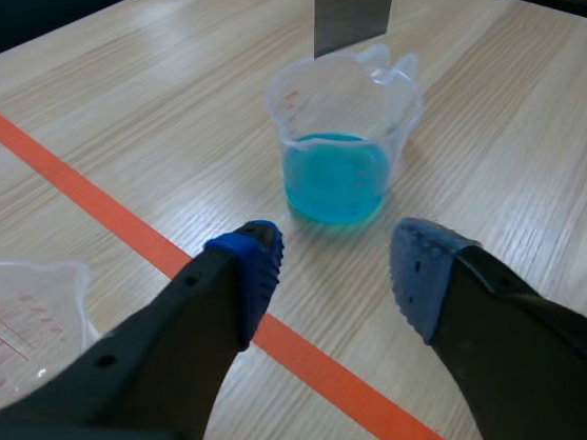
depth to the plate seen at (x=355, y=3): 7.4 inches
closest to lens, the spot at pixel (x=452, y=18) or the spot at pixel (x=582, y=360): The spot at pixel (x=582, y=360)
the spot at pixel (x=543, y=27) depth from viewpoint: 17.7 inches
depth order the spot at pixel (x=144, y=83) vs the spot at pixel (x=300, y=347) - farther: The spot at pixel (x=144, y=83)
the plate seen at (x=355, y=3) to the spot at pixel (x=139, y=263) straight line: 7.9 inches
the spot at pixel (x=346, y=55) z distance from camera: 10.5 inches
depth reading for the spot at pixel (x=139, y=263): 10.8 inches
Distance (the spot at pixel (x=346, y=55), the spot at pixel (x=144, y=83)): 8.9 inches
